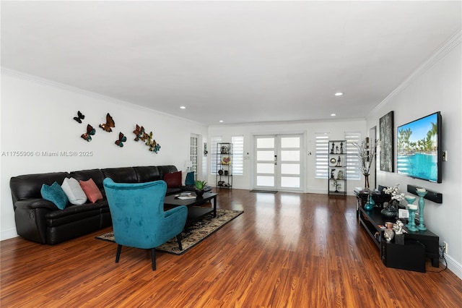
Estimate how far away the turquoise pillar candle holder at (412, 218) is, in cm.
294.1
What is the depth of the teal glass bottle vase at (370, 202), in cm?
402.1
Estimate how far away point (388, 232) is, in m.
2.777
